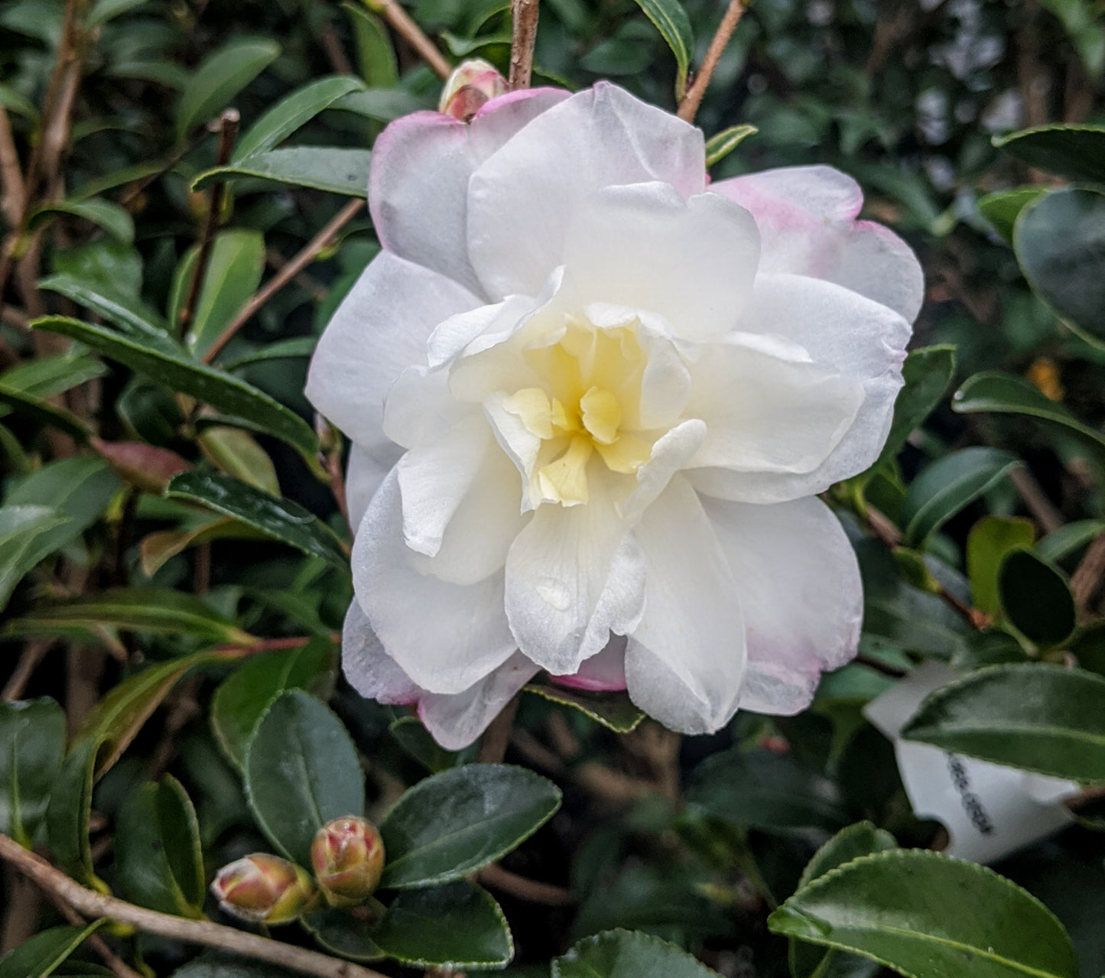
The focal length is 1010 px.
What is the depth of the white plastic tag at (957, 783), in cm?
19.2
